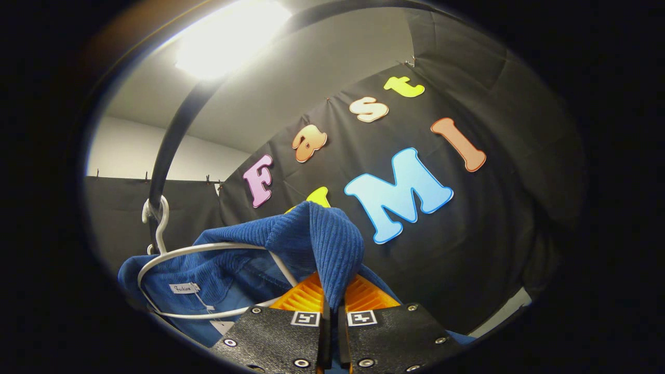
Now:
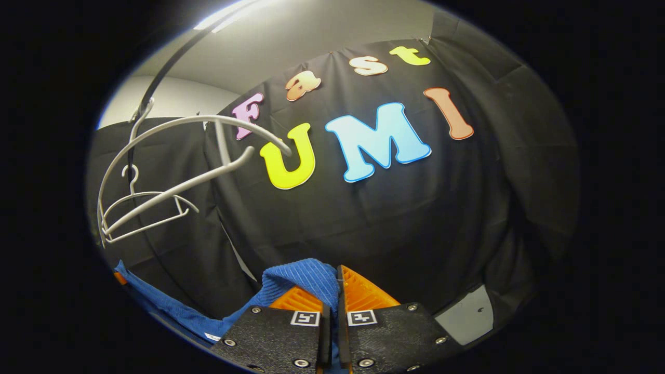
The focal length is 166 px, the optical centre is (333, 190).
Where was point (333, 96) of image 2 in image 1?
[343, 151]
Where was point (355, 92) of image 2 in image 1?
[365, 144]
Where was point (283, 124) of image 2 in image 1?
[300, 190]
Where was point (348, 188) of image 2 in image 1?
[380, 249]
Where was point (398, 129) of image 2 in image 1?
[417, 178]
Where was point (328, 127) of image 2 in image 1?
[347, 190]
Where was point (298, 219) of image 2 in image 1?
hidden
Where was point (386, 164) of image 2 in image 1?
[413, 218]
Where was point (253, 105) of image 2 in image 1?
[264, 169]
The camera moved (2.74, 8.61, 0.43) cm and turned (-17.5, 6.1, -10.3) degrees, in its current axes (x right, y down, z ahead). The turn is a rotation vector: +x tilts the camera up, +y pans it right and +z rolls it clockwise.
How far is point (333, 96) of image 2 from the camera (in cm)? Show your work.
In image 1: (343, 151)
Lens distortion: too large to triangulate
Depth ≈ 67.5 cm
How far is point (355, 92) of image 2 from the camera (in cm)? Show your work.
In image 1: (365, 144)
Lens distortion: too large to triangulate
Depth ≈ 63.7 cm
